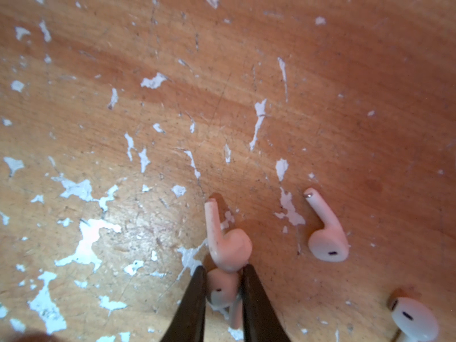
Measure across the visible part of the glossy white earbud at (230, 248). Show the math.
Physical size ≈ 2.5 cm
Edges: (206, 221), (245, 264)
Apparent size = sqrt((245 - 206)^2 + (264 - 221)^2) = 58 px
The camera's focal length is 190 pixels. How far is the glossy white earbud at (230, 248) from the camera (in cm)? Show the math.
Depth = focal length * physical size / apparent size = 190 * 2.5 / 58 = 8.2 cm
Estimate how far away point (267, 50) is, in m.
0.090
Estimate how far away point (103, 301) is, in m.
0.099
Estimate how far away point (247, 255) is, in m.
0.088
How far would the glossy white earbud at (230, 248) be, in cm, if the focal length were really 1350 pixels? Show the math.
Depth = focal length * physical size / apparent size = 1350 * 2.5 / 58 = 58.2 cm
